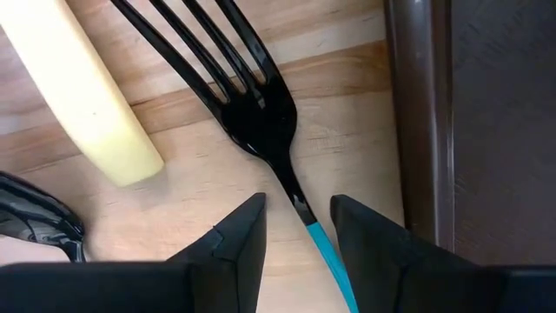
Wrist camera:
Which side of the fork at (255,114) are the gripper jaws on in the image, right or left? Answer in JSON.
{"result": "right"}
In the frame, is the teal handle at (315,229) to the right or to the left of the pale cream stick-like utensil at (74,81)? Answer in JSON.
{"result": "right"}
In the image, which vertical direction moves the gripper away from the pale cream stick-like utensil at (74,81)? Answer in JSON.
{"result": "down"}
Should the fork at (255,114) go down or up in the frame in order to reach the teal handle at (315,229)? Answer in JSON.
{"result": "down"}
